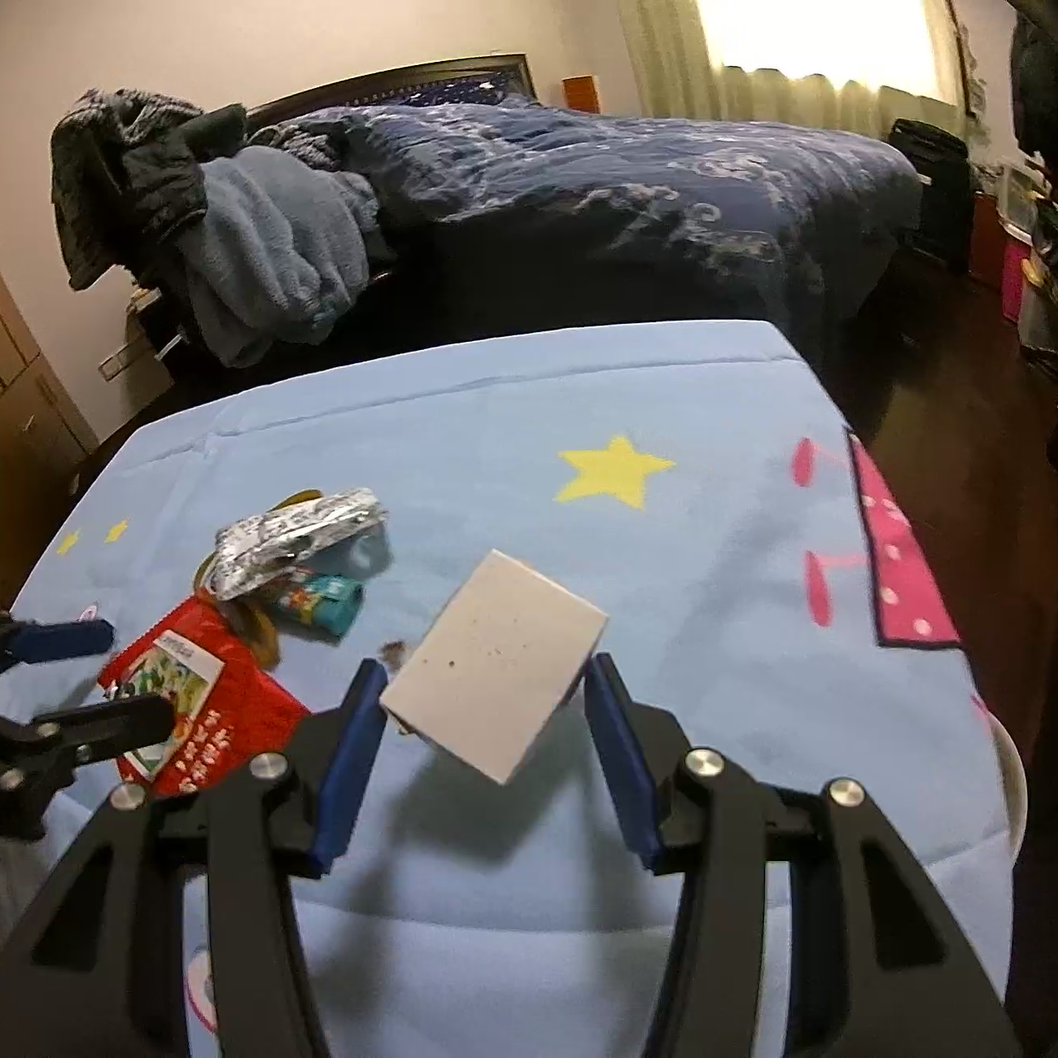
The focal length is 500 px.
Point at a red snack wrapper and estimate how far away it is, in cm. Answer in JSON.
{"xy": [231, 714], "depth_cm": 15.2}
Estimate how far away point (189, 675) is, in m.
0.165
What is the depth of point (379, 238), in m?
0.716
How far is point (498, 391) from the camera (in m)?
0.272
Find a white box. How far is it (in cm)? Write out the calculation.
Pixel: (511, 640)
Endpoints: (434, 621), (557, 705)
Apparent size = sqrt((557 - 434)^2 + (705 - 621)^2) = 149 px
True size ≈ 3.4 cm
Distance from the camera = focal length * true size / apparent size = 500 * 3.4 / 149 = 11.4 cm
